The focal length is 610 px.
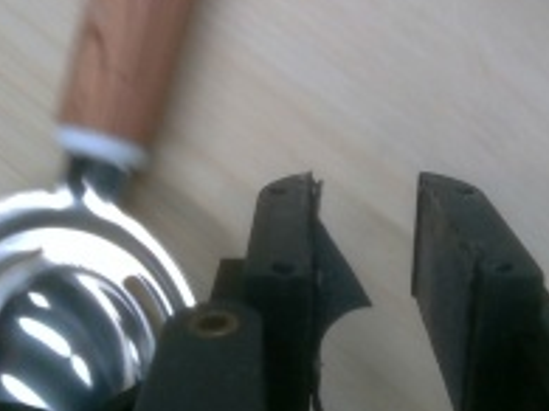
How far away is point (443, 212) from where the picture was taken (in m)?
0.091

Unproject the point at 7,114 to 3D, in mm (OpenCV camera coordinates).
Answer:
(-65, -23, 153)

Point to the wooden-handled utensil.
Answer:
(139, 1)

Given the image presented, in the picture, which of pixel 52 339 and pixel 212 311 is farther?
pixel 52 339

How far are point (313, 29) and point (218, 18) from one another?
0.076 ft

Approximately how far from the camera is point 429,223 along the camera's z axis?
9.9cm

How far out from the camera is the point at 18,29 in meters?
0.151

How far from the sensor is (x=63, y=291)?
0.489ft

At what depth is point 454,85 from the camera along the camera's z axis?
0.463 feet

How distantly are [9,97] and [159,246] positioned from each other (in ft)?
0.173

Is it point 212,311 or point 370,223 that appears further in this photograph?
point 370,223

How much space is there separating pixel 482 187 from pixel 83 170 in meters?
0.094

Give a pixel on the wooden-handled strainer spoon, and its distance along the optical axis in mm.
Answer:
(35, 311), 150 mm

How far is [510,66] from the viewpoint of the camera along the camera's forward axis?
0.458 feet

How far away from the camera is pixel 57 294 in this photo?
14.9 centimetres

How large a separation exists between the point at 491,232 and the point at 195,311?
0.137 ft

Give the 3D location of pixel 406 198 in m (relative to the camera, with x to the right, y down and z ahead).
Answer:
(0.031, -0.002, 0.143)

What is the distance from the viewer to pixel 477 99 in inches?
5.55
